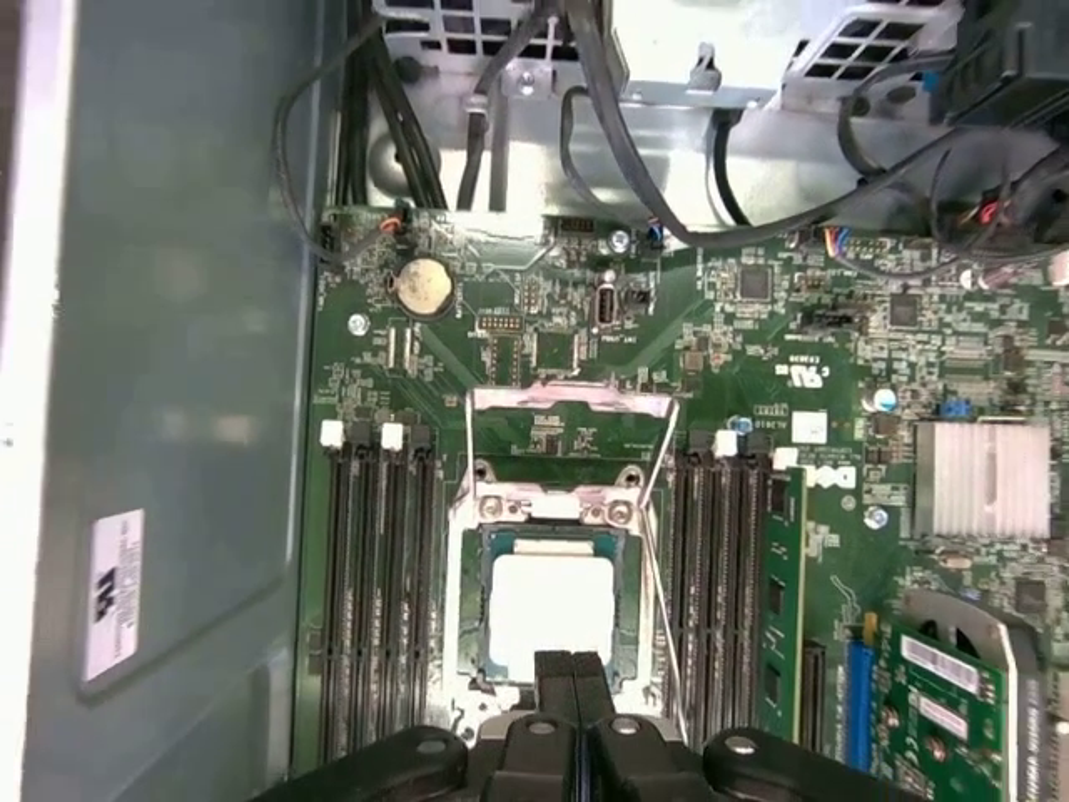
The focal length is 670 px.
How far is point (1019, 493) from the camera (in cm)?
23.8
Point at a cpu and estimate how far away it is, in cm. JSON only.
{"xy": [542, 609], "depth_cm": 23.2}
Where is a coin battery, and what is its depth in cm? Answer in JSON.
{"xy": [421, 284], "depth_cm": 23.8}
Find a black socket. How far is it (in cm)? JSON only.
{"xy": [483, 577], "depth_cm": 23.6}
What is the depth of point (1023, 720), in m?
0.18
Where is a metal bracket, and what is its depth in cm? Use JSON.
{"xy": [568, 393], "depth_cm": 24.3}
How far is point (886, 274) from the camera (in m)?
0.25
